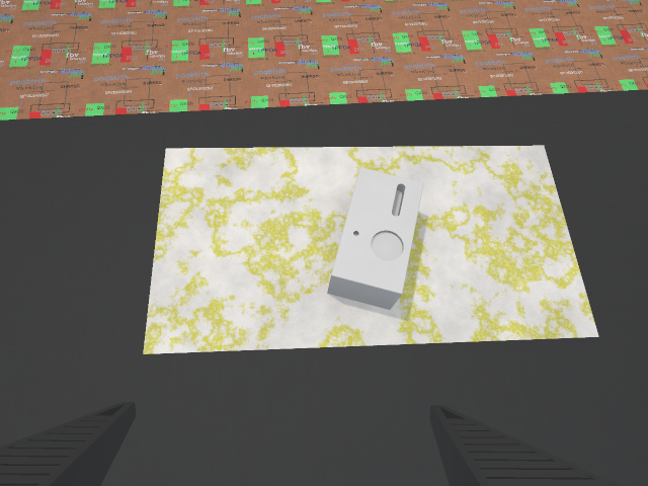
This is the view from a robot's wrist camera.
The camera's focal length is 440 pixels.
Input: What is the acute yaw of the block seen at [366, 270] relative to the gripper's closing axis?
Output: 76 deg
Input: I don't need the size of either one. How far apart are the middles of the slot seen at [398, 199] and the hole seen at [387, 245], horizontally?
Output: 53 millimetres
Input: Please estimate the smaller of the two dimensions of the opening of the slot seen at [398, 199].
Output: 8 millimetres
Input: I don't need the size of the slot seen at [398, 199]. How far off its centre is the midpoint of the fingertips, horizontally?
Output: 233 millimetres
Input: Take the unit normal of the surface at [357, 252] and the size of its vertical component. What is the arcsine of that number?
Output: 90 deg
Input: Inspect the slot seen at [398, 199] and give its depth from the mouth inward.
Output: 15 millimetres
